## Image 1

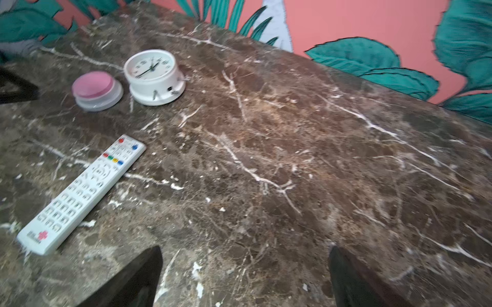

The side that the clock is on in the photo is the left.
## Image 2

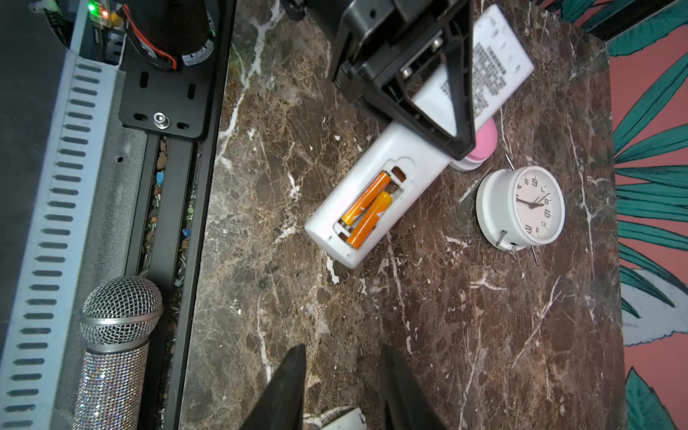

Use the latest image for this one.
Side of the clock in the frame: right.
